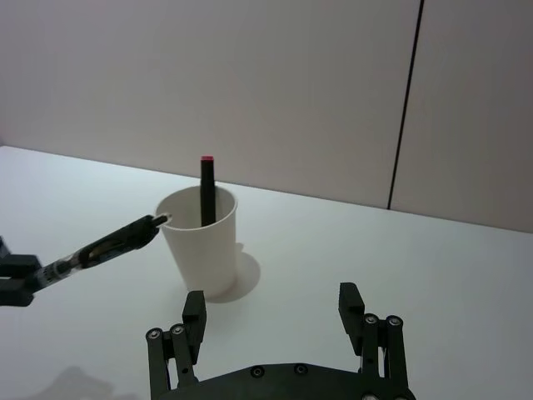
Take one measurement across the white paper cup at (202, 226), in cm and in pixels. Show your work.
True size ≈ 12.3 cm
Opposite edges: (189, 188), (225, 290)
Apparent size = √((225 - 189)² + (290 - 188)²) = 108 px
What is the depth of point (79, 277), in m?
0.429
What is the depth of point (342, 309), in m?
0.158
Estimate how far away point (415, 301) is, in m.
0.351
